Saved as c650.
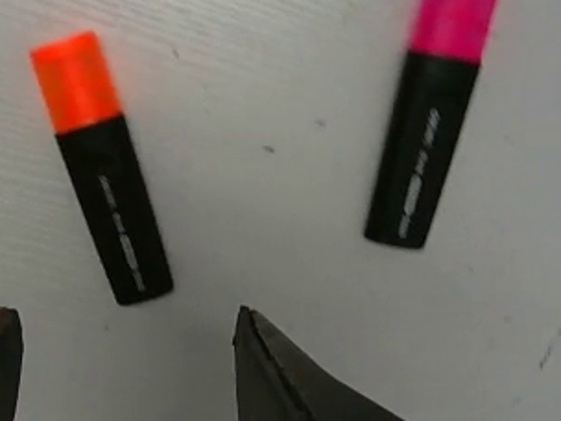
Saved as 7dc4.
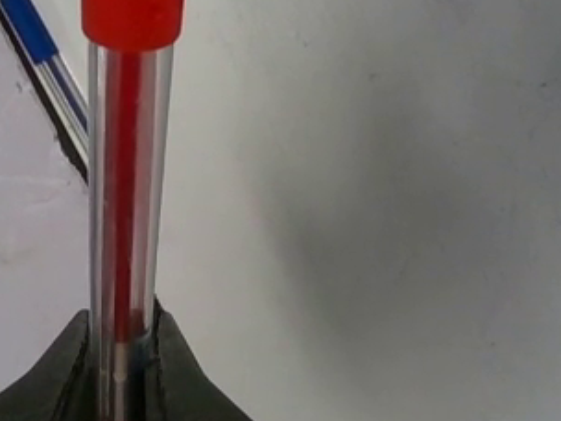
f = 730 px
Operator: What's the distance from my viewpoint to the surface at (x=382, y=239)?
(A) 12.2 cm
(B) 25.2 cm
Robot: (B)
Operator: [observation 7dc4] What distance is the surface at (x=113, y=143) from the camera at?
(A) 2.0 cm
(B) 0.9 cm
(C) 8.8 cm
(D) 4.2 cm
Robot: (C)
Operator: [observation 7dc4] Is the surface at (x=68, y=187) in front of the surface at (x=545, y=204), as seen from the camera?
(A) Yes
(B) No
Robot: (B)
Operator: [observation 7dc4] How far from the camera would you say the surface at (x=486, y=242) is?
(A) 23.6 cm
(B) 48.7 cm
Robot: (A)
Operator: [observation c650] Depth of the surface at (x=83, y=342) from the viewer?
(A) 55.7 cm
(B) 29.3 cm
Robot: (B)
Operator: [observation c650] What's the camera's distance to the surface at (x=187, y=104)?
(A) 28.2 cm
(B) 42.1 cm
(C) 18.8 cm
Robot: (A)
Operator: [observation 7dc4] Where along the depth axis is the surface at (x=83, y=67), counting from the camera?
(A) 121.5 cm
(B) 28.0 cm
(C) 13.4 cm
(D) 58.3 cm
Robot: (B)
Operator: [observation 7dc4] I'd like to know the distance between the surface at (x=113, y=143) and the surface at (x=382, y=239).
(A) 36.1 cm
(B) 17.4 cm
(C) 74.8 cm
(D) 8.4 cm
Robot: (B)
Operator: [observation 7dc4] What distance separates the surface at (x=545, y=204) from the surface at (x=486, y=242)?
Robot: 2.2 cm.
